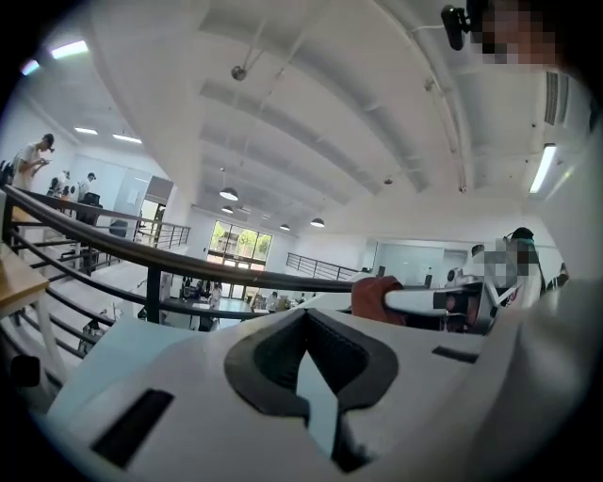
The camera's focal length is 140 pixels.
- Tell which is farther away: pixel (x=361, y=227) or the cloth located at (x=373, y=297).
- Pixel (x=361, y=227).
